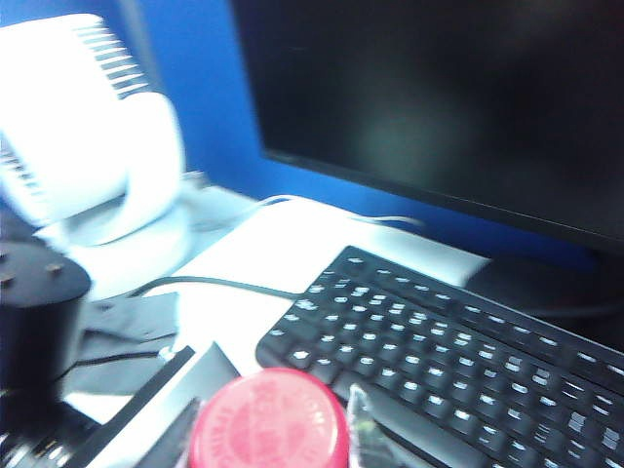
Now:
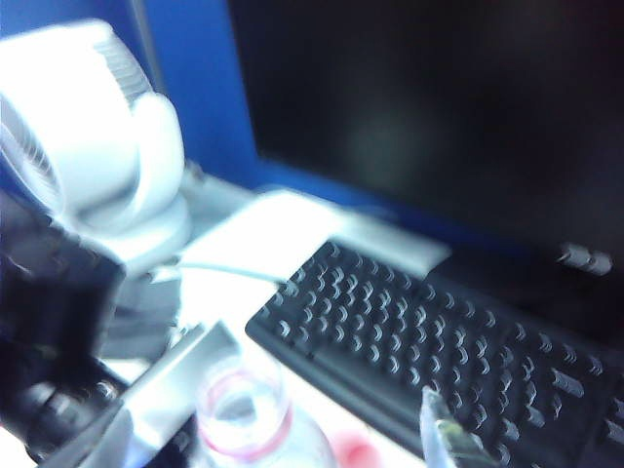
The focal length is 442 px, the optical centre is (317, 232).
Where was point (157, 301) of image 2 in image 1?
[150, 322]
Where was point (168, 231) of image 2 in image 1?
[166, 242]
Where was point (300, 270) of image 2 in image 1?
[316, 283]
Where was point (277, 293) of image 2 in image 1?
[289, 311]
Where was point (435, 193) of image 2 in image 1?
[484, 185]
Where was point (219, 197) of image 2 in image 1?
[226, 205]
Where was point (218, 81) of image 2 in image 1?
[222, 78]
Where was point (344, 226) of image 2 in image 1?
[367, 235]
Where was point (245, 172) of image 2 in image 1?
[252, 177]
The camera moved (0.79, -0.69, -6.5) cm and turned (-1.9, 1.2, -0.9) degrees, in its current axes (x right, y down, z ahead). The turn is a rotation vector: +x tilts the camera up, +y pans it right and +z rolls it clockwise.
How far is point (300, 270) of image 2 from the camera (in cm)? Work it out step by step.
In image 1: (316, 283)
Lens distortion: small
Corrected for the turn = (316, 283) rotated by (1.9, -1.2, 0.9) degrees = (306, 268)
Disparity in x = 306 − 300 = 6 px, too small to triangulate
Depth ≈ 47.7 cm
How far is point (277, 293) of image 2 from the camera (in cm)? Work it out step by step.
In image 1: (289, 311)
Lens distortion: small
Corrected for the turn = (289, 311) rotated by (1.9, -1.2, 0.9) degrees = (279, 296)
Disparity in y = 296 − 293 = 3 px, too small to triangulate
Depth ≈ 45.7 cm
